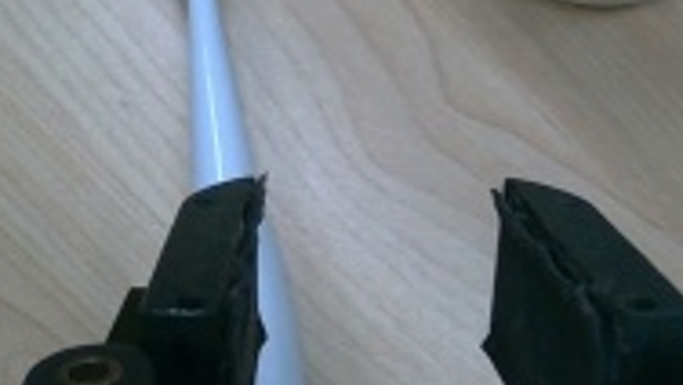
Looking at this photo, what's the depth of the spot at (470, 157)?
19.6 centimeters, roughly.
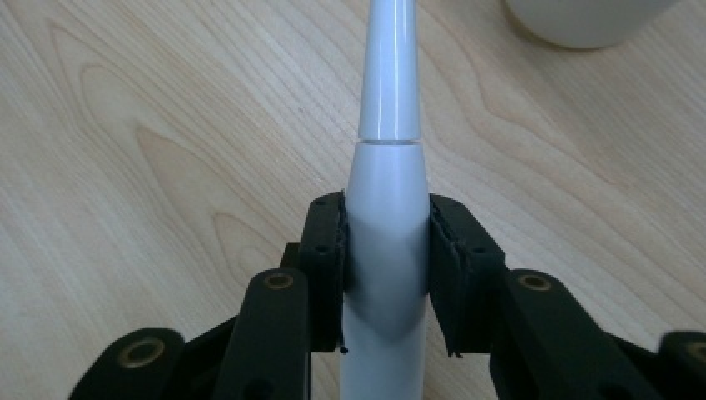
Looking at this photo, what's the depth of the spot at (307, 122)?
16.1 centimeters, roughly.
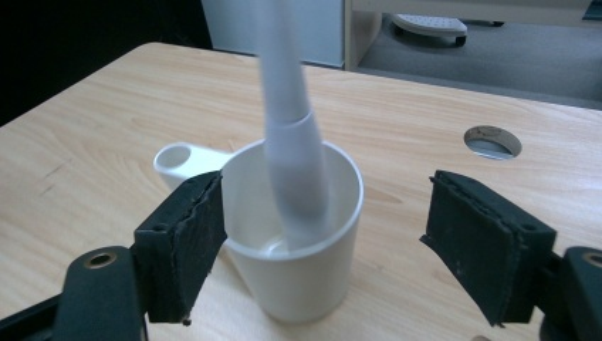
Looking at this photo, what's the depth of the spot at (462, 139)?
29.9 centimeters, roughly.
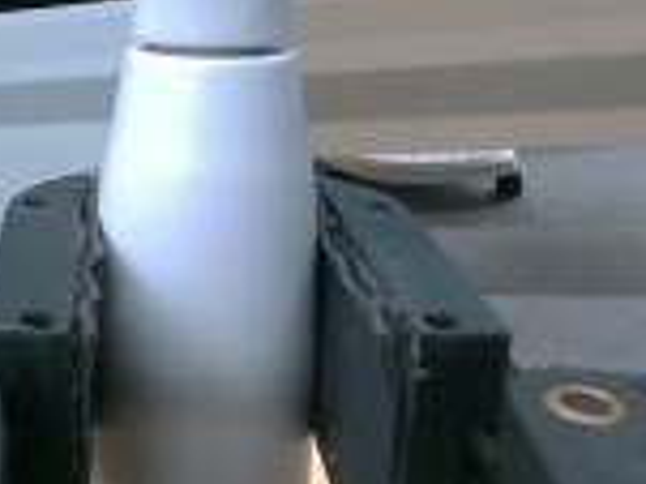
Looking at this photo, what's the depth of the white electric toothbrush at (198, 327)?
9.1 centimeters, roughly.
